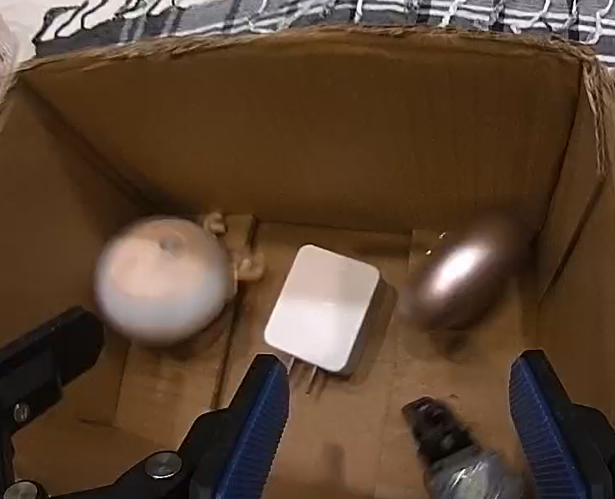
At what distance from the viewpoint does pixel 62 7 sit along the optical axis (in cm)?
47.5

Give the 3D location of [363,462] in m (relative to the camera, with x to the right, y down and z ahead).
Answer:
(0.024, 0.102, 0.231)

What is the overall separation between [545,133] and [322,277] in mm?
129

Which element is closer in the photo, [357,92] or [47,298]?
[357,92]

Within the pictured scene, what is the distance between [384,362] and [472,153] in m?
0.11

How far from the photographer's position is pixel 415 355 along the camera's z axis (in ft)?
0.78

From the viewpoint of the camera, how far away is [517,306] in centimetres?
23.1

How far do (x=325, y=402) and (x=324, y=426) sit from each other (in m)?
0.01

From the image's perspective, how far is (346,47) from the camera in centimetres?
14.3

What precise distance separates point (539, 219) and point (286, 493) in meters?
0.17

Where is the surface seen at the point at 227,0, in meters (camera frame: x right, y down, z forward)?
(-0.072, -0.203, 0.388)

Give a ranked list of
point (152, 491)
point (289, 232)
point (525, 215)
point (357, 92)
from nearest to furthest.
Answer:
point (152, 491) < point (357, 92) < point (525, 215) < point (289, 232)

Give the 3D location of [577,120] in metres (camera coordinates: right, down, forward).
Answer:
(0.081, -0.040, 0.137)

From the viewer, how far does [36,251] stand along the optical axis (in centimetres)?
21.8

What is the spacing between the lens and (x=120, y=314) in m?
0.24

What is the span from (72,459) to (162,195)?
15.3 cm

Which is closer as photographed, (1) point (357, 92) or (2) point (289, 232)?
(1) point (357, 92)

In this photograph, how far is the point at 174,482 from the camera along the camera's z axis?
78 mm

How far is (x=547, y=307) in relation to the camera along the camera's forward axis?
19.9 centimetres

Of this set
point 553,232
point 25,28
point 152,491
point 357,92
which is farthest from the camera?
point 25,28

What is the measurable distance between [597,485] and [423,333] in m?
0.18

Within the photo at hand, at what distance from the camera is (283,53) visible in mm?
151

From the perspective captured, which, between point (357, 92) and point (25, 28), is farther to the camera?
point (25, 28)
